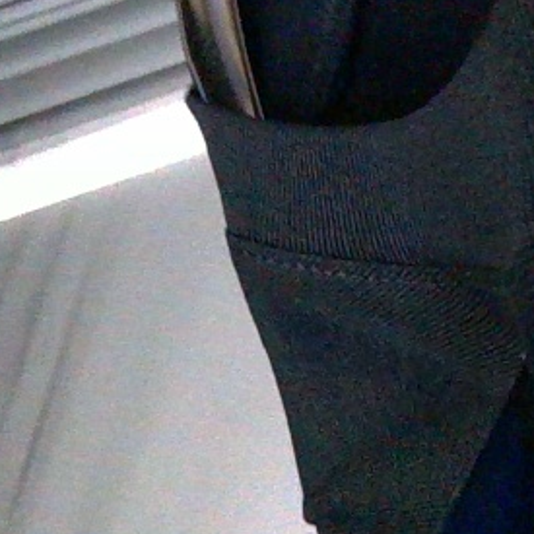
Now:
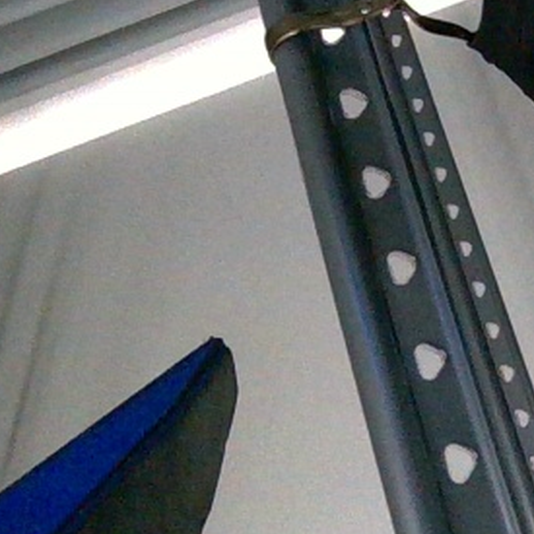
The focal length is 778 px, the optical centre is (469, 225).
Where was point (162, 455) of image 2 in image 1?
on the gripper
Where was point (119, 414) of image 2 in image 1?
on the gripper
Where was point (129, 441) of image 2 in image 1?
on the gripper
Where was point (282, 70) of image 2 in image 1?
moved
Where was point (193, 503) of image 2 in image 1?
on the gripper
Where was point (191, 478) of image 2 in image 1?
on the gripper
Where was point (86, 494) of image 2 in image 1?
on the gripper
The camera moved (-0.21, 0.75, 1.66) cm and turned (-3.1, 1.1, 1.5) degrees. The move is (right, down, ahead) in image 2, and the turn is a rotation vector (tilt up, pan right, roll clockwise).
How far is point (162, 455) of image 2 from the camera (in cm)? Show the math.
Match in image 1: it moves with the camera, so can't triangulate
Depth: about 8.1 cm
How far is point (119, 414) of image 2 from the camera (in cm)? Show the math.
Match in image 1: it moves with the camera, so can't triangulate
Depth: about 8.2 cm
